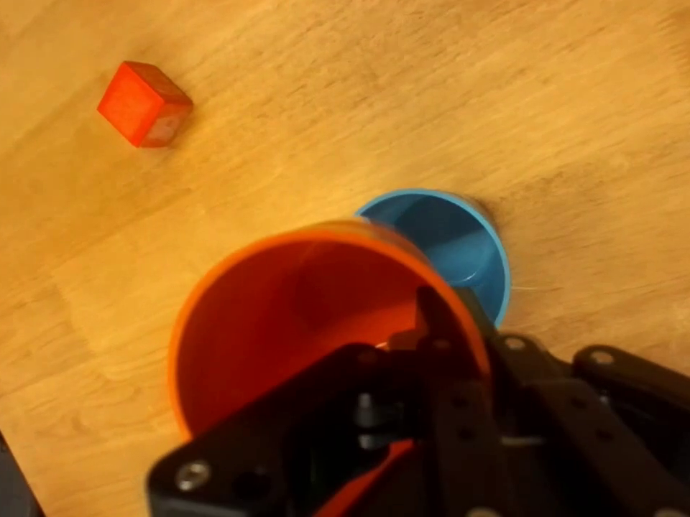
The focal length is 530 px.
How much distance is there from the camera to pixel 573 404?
97 millimetres

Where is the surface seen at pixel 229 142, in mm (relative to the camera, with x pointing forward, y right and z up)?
(330, -72, 72)

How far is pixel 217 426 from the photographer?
97 millimetres

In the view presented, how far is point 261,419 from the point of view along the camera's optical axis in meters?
0.099

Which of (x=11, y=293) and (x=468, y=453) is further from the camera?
(x=11, y=293)

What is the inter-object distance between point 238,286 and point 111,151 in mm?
255

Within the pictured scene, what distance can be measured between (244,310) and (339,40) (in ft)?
0.612

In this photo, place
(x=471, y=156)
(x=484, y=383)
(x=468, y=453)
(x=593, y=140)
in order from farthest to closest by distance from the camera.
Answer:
(x=471, y=156) > (x=593, y=140) > (x=484, y=383) > (x=468, y=453)

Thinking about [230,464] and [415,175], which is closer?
[230,464]

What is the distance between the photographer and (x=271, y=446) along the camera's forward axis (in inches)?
3.61

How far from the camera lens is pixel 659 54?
0.803 ft

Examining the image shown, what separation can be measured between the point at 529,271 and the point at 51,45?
342 mm

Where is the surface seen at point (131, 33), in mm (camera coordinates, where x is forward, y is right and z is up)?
(335, -135, 143)

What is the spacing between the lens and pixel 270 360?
185 mm

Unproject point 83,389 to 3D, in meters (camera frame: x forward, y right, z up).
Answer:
(0.425, -0.210, -0.106)

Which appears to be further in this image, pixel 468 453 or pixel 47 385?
pixel 47 385

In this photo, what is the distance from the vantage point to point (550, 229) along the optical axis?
0.278 m

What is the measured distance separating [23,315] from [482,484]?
45.1 centimetres

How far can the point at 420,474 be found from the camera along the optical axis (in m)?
0.088

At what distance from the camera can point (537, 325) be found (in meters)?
0.292

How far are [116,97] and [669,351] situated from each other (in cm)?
34.0

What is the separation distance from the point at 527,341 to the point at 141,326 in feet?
1.069

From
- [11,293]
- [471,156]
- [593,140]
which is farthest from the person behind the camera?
[11,293]
